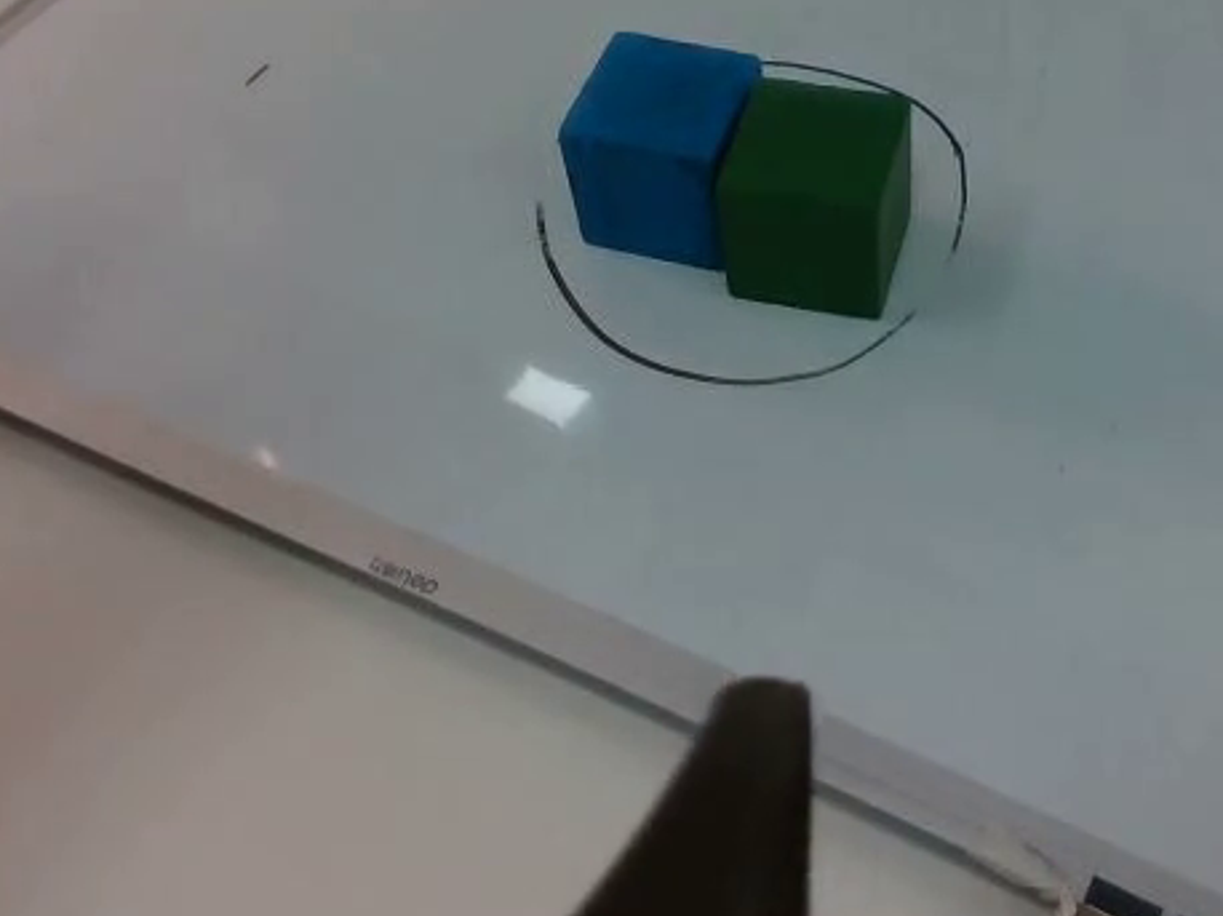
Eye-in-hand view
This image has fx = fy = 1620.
<question>How wide is the blue cube at [647, 129] where the fingers would close on it?</question>
<answer>roughly 50 mm</answer>
<question>The blue cube at [647, 129] is how far from the green cube at [813, 188]?</question>
<answer>That's roughly 56 mm.</answer>
<question>Could you estimate how far the blue cube at [647, 129] is from the camera?</question>
<answer>It's roughly 484 mm from the lens.</answer>
<question>So how far away from us is the green cube at [813, 188] in this picture?</question>
<answer>Maybe 464 mm.</answer>
